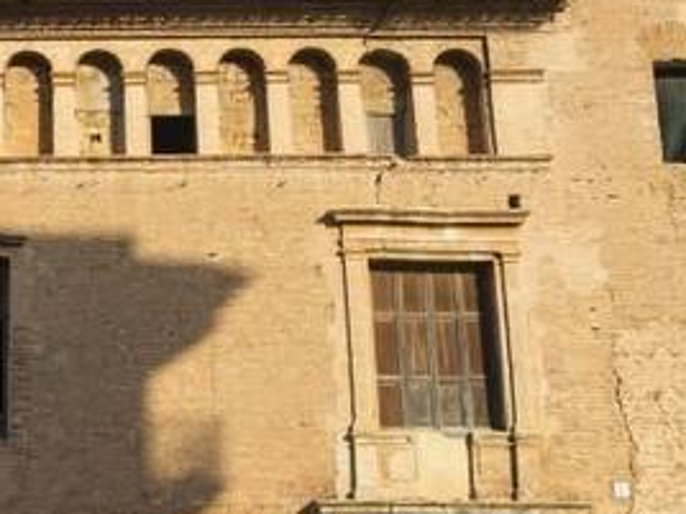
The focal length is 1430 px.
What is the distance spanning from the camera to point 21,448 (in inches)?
667

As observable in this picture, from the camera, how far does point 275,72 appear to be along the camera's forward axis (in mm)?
18890

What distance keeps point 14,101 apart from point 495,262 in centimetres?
651

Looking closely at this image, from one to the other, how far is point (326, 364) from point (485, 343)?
7.00ft

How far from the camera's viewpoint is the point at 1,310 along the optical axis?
1762 centimetres

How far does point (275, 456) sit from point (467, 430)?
8.01ft

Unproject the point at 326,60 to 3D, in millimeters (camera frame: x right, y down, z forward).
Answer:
(-236, -2615, 19164)

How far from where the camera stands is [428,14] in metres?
19.4

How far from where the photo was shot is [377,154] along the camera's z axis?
18.9m

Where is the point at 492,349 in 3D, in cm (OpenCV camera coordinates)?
(182, 114, 1862)

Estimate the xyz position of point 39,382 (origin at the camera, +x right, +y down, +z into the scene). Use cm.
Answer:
(-368, 154, 1719)

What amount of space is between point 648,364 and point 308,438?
4.42 m

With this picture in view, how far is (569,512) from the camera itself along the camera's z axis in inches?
705

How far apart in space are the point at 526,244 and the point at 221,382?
4.32 metres

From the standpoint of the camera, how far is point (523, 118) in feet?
63.4

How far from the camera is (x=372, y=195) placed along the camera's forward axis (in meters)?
18.6

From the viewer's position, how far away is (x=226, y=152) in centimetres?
1853

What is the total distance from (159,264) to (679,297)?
657 centimetres
